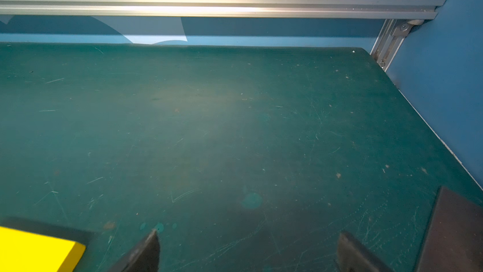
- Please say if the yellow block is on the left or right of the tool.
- Left
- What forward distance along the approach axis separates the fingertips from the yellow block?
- 2.9 centimetres
